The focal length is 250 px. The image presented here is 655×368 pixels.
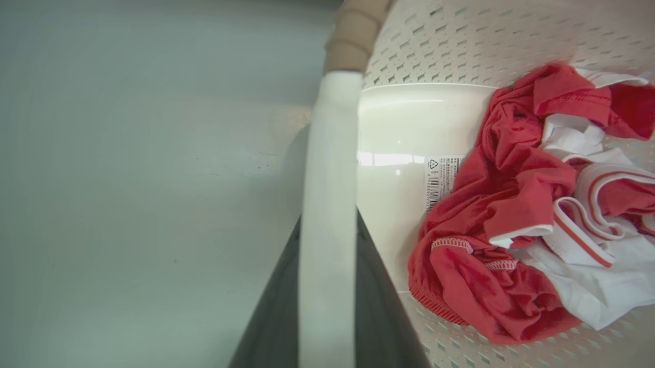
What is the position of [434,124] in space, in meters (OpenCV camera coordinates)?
(0.097, -0.065, 0.227)

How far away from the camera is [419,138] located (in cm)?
22.8

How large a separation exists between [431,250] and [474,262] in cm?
3.5

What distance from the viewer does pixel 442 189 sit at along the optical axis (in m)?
0.230

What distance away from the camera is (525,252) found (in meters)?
0.190

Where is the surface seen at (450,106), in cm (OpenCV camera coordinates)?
(11.0, -8.0, 22.1)

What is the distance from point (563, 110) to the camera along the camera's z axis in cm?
18.2

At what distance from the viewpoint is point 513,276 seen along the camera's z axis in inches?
7.43

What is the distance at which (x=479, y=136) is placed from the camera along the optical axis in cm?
22.6

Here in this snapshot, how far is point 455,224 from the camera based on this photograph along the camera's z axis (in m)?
0.205

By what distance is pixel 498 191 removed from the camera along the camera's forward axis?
21.0 centimetres

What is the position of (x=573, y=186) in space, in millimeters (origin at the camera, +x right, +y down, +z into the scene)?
(177, -7, 172)

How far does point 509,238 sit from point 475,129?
104 millimetres

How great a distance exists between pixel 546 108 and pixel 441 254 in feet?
0.467

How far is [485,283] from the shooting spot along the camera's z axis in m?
0.185

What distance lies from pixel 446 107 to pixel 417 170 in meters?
0.062

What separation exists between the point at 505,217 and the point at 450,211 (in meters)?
0.045

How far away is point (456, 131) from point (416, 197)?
0.232 feet
